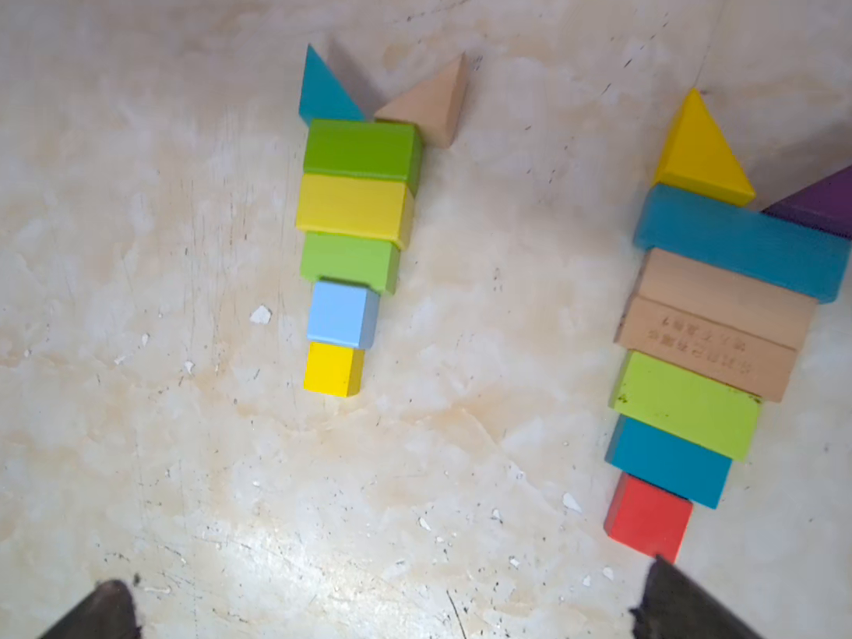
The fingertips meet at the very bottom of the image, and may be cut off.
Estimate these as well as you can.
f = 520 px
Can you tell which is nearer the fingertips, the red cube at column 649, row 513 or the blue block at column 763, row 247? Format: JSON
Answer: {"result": "red cube"}
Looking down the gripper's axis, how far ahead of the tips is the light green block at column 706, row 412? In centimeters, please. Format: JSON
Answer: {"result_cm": 14.2}
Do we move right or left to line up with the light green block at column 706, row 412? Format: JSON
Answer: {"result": "right"}
